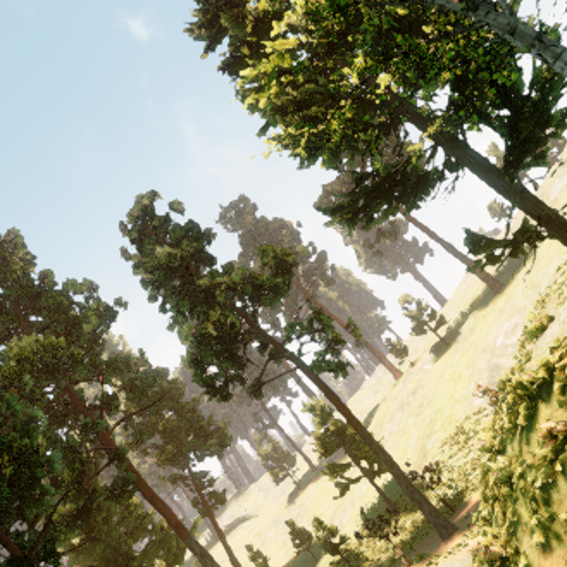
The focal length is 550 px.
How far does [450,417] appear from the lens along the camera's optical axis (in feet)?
130

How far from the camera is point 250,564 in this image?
60176mm

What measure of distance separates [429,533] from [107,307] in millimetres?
23526

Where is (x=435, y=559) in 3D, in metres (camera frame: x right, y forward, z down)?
(5.64, 21.90, 10.75)

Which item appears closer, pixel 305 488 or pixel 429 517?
pixel 429 517

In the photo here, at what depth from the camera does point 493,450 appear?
1261 centimetres

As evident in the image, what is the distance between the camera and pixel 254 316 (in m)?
30.9

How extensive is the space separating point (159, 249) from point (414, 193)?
12.7 metres

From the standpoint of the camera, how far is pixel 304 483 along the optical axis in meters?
73.1

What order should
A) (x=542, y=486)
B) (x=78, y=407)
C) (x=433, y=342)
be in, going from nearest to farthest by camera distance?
(x=542, y=486), (x=78, y=407), (x=433, y=342)

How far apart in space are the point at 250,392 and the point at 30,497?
43.7 ft

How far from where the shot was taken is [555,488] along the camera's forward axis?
430 inches

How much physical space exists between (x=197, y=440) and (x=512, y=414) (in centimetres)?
3632

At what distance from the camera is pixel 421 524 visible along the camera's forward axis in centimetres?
3143

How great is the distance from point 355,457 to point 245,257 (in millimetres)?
36766

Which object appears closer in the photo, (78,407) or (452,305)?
(78,407)

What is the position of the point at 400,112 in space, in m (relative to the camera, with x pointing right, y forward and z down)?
(4.62, 25.68, -7.09)

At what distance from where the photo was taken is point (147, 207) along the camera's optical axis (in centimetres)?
3242

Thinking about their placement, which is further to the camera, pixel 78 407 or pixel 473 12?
pixel 78 407

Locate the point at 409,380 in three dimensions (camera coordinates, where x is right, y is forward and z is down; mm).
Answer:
(11063, 53767, 9274)

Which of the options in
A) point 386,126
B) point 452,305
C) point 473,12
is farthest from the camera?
point 452,305

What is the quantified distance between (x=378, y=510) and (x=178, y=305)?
66.9 feet

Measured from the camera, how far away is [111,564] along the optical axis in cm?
3374
